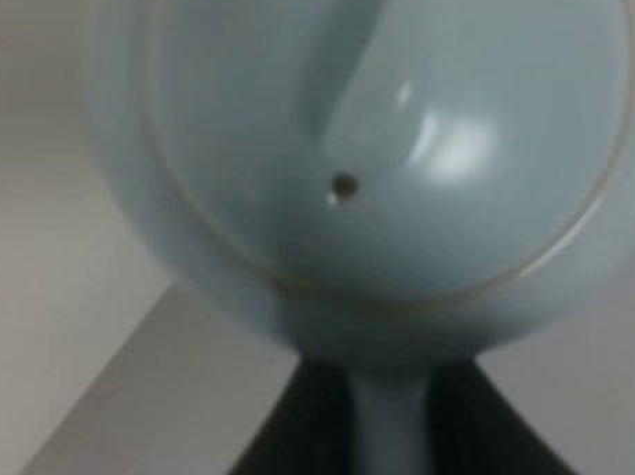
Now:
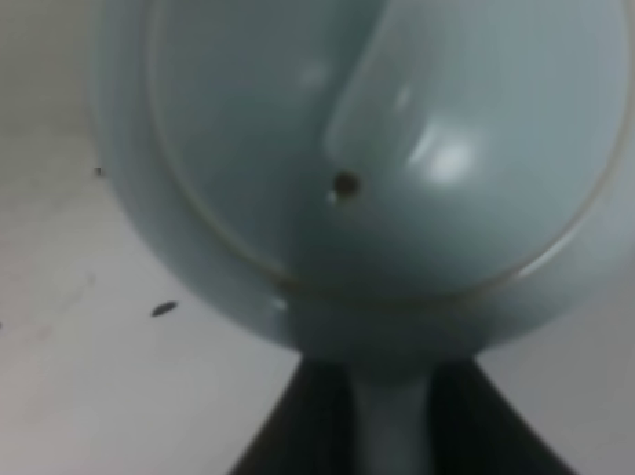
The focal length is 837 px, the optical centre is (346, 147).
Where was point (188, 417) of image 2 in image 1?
out of view
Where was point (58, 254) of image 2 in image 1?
out of view
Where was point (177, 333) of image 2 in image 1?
out of view
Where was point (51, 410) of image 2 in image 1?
out of view
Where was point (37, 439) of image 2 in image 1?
out of view
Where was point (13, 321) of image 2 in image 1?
out of view
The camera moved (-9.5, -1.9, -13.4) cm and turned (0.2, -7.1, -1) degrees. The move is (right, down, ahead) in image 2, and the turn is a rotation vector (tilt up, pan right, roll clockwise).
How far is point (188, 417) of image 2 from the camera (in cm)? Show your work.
Match in image 1: out of view, so can't triangulate
Depth by eye ≈ 41.1 cm
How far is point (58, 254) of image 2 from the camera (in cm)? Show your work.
Match in image 1: out of view, so can't triangulate
Depth by eye ≈ 26.4 cm
